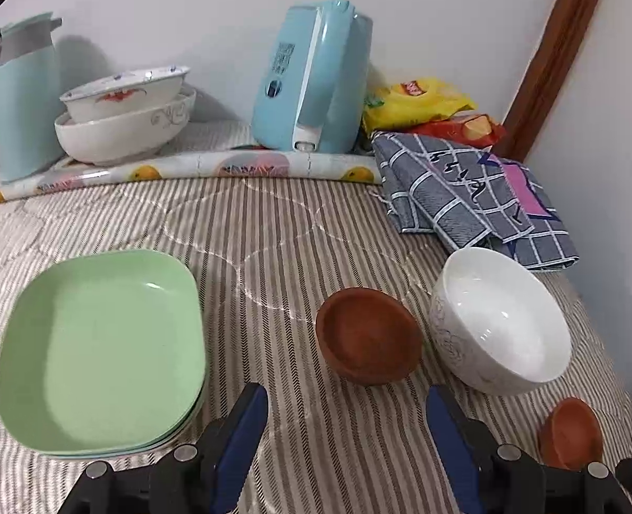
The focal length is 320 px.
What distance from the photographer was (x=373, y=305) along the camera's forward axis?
0.729ft

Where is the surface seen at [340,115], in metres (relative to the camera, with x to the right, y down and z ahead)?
(0.026, -0.176, 0.373)

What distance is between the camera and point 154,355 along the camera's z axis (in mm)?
180

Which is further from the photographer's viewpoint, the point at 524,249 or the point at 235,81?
the point at 235,81

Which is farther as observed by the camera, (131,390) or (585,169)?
(585,169)

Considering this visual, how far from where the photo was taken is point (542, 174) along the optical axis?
0.515 m

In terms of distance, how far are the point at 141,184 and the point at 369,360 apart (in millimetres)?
307

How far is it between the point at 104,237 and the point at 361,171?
286 mm

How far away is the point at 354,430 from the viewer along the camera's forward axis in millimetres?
177

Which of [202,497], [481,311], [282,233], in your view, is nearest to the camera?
[202,497]

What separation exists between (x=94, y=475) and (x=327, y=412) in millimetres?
150

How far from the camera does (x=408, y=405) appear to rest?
0.636ft

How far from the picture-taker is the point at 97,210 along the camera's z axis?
0.287 m

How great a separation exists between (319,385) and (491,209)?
299 millimetres

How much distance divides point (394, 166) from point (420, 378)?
0.224 meters

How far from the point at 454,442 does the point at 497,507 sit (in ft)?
0.091

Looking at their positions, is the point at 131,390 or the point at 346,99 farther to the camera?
the point at 346,99

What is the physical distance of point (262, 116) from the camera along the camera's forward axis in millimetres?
385

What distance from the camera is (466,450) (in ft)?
0.217

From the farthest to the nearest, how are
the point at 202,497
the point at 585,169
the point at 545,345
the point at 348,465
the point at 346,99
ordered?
the point at 585,169, the point at 346,99, the point at 545,345, the point at 348,465, the point at 202,497

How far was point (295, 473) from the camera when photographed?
15.2 centimetres

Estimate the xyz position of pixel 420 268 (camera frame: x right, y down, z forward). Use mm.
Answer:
(99, 10, 297)

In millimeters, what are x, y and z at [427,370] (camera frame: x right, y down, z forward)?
(82, 83, 217)
